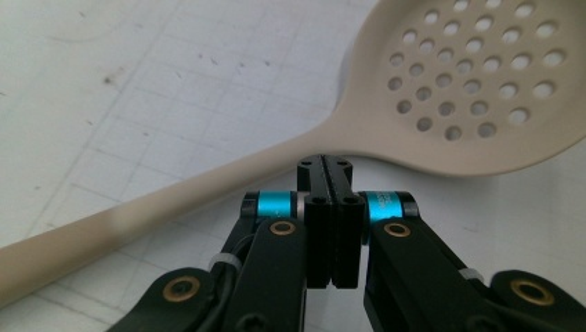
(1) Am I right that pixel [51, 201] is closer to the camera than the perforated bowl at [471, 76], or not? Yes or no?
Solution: no
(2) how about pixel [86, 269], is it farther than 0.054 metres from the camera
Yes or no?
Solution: yes
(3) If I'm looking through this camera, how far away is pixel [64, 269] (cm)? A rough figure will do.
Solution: 13 centimetres
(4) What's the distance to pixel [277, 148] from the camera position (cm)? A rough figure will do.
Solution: 14 centimetres
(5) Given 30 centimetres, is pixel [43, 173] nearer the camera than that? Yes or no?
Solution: yes
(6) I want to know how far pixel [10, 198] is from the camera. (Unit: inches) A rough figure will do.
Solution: 6 inches
